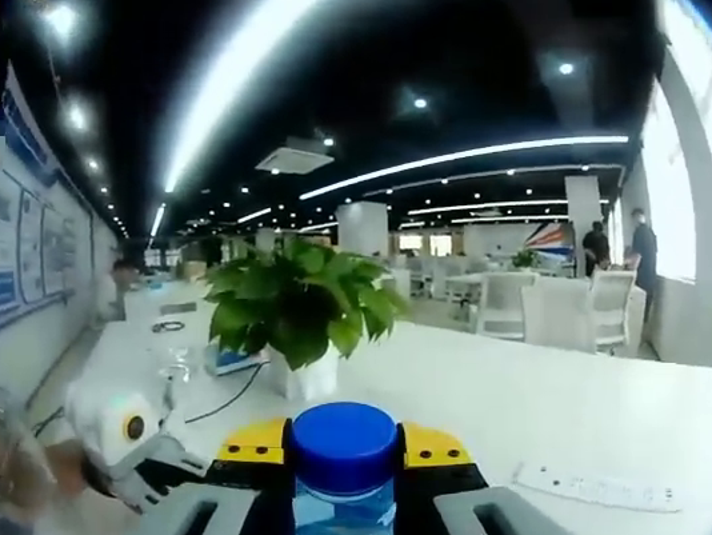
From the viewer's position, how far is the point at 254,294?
0.396m

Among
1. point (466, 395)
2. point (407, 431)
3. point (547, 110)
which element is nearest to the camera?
point (407, 431)

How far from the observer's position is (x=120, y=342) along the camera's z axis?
0.761m

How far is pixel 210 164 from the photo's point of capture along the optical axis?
368.1 centimetres

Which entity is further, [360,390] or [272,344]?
[360,390]

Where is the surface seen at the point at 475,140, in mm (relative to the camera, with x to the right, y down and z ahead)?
(1606, -1724, 3294)

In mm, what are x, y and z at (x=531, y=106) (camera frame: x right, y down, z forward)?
(1963, -1840, 2327)

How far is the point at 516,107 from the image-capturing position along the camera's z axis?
243.2 cm

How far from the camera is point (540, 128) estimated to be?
106.29 inches

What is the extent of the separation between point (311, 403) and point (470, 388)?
0.336m

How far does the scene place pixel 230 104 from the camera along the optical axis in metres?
2.473

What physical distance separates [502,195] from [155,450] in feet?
18.875

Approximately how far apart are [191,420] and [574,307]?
150.4 cm

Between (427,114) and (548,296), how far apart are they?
2584mm

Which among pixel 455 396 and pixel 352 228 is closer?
pixel 455 396

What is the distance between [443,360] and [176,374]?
0.710 metres

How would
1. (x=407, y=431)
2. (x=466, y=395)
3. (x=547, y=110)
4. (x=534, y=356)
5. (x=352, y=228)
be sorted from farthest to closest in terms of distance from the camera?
(x=352, y=228) → (x=547, y=110) → (x=534, y=356) → (x=466, y=395) → (x=407, y=431)

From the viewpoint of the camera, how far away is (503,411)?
42.2cm

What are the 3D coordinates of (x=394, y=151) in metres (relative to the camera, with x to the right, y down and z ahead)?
(0.547, -1.660, 3.771)

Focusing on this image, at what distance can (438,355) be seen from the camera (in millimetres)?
753

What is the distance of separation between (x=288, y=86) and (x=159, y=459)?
3.018m

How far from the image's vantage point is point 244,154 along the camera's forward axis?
3.571m
